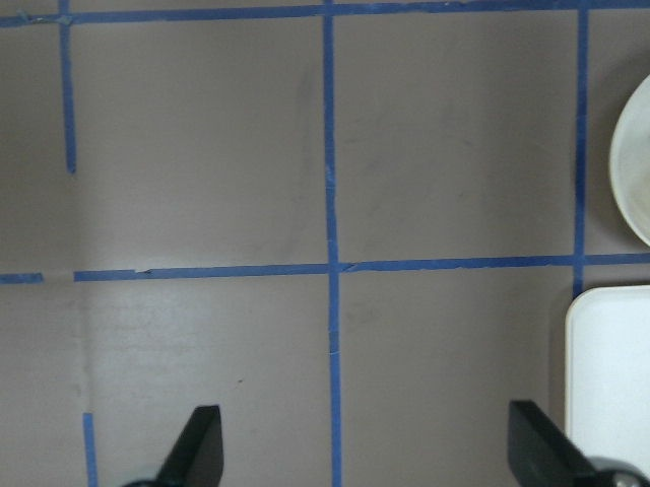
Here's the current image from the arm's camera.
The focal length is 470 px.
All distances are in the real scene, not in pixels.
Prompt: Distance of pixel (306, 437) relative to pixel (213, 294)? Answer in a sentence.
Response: It's about 17.1 centimetres.

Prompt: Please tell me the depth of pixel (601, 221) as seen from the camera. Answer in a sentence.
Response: It's roughly 45.4 centimetres from the lens.

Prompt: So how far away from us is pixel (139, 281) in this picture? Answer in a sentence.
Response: It's 45.8 centimetres away.

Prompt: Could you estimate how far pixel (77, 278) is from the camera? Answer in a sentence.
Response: It's about 45.7 centimetres away.

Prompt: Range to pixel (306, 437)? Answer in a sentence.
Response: Pixel (306, 437) sits about 47.3 centimetres away.

